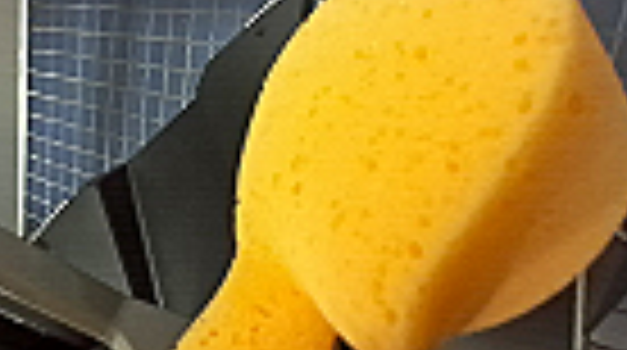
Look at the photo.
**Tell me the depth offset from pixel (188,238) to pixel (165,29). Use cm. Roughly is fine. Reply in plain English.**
About 31 centimetres further away.

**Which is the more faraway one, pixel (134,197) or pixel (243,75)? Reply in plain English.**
Pixel (134,197) lies farther out.

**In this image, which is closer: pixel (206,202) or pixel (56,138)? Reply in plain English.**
Pretty sure it's pixel (206,202).

